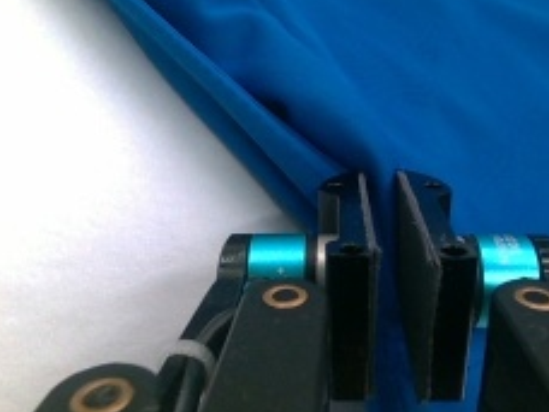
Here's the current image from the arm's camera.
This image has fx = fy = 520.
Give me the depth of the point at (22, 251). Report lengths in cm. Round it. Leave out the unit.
10

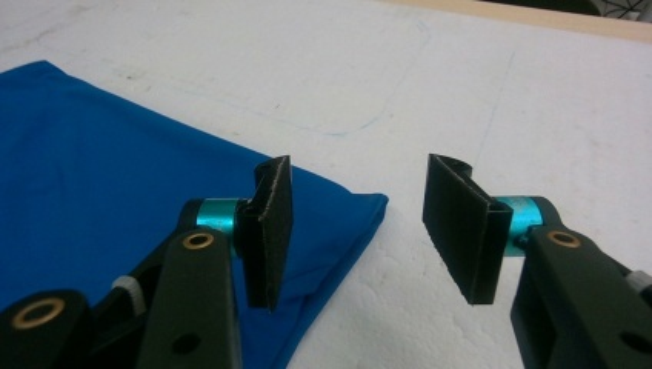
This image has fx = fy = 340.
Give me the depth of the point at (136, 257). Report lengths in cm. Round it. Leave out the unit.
18

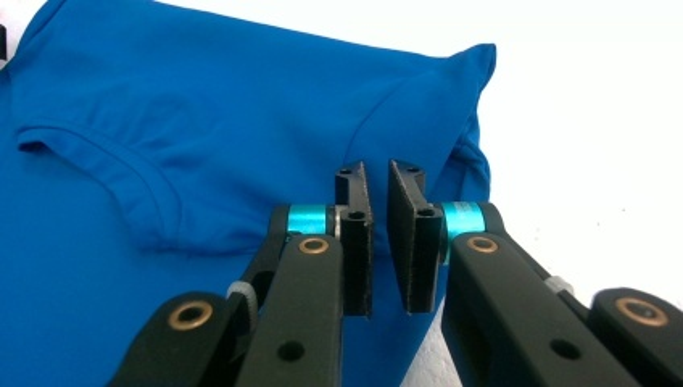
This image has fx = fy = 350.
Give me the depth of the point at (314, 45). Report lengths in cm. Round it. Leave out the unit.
18

